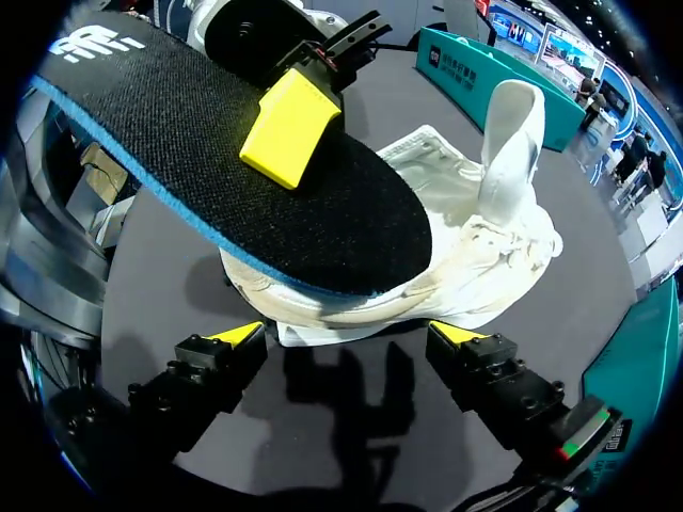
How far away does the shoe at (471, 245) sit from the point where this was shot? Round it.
Around 4 inches
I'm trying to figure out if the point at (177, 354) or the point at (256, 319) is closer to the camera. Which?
The point at (177, 354)
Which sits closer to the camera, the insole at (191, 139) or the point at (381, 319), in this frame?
The insole at (191, 139)
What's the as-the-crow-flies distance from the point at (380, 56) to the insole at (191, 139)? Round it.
Around 31 inches
